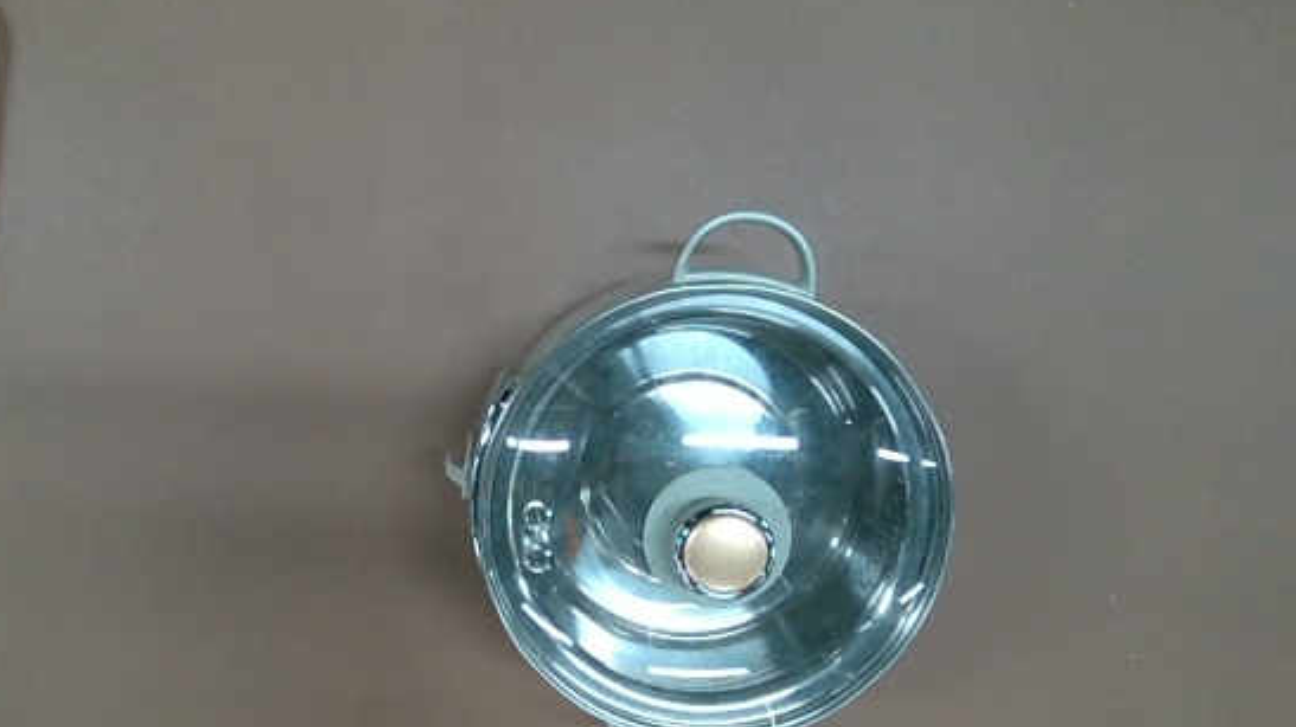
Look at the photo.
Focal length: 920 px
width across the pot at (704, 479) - 0.240 metres
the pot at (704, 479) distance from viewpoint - 0.436 metres
